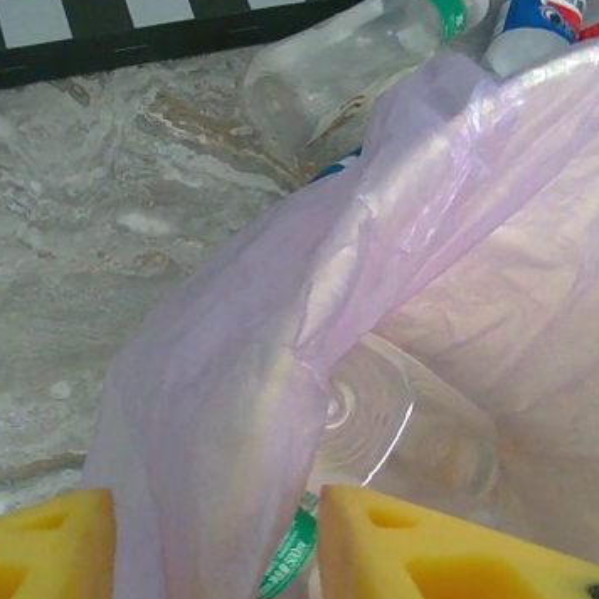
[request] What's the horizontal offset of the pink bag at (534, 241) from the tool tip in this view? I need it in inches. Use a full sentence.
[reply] The lateral offset of the pink bag at (534, 241) from the gripper fingertips is 3.9 inches right.
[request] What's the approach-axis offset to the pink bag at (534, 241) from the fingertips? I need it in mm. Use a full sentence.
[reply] The fingertips would come level with the pink bag at (534, 241) after a forward move of 119 millimetres.
